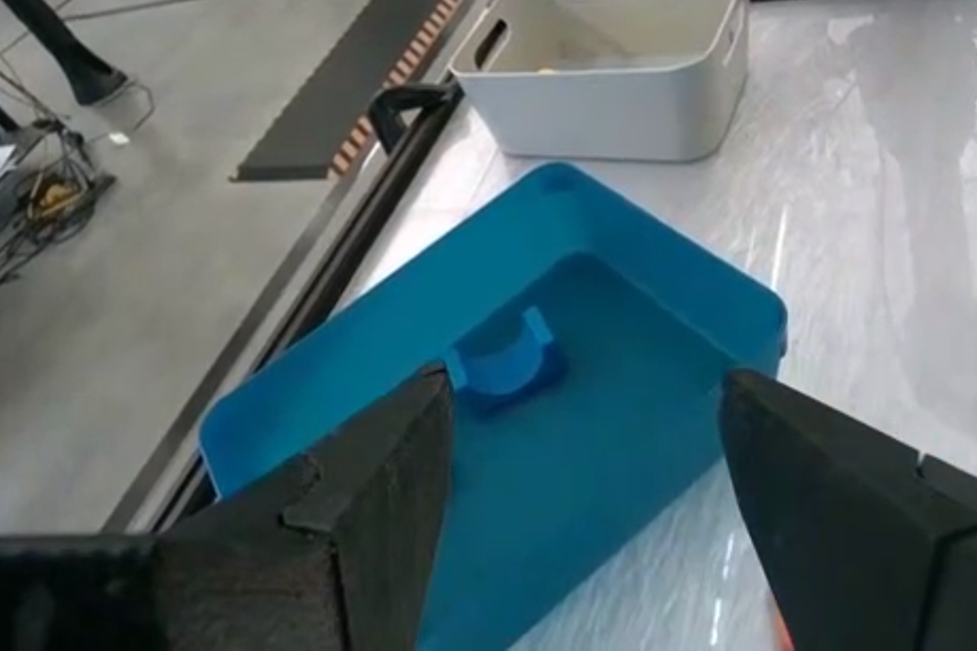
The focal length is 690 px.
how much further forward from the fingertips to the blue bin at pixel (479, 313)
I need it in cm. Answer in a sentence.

The forward distance from the fingertips along the tool axis to the blue bin at pixel (479, 313) is 30.7 cm.

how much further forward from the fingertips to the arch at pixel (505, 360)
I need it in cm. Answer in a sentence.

The forward distance from the fingertips along the tool axis to the arch at pixel (505, 360) is 26.5 cm.

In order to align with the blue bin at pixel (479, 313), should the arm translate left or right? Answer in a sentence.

To center on the blue bin at pixel (479, 313), the arm must translate left.

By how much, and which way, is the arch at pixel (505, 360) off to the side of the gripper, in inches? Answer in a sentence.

Measured sideways from the fingers, the position of the arch at pixel (505, 360) is 1.0 in to the left.

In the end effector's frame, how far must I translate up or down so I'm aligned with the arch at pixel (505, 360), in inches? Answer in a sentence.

The up/down offset of the arch at pixel (505, 360) from the tool axis, in the tool frame, is 5.1 in down.

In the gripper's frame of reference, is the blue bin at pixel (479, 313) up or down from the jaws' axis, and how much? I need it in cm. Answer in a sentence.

The up/down move of the end effector in its own frame that lines it up with the blue bin at pixel (479, 313) is 11.8 cm down.

